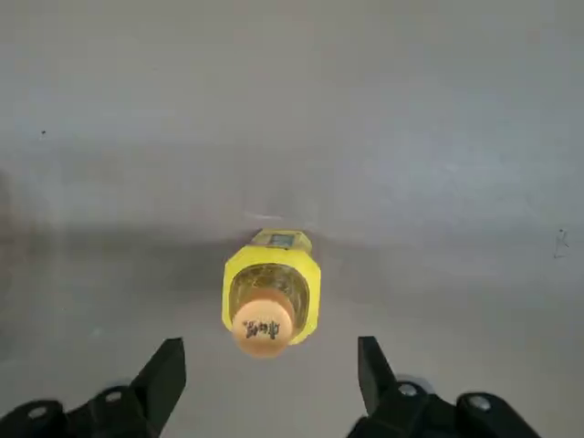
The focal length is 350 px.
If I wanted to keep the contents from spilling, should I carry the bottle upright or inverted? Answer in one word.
Upright
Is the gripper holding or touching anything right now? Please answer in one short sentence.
No, its open fingers aren't holding or touching anything.
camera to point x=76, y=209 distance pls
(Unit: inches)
~14.8 inches
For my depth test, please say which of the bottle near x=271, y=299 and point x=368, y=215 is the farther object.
Point x=368, y=215
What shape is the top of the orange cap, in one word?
Round
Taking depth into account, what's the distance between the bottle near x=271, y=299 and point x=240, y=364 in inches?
~10.1 inches
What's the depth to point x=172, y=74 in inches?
~14.4 inches
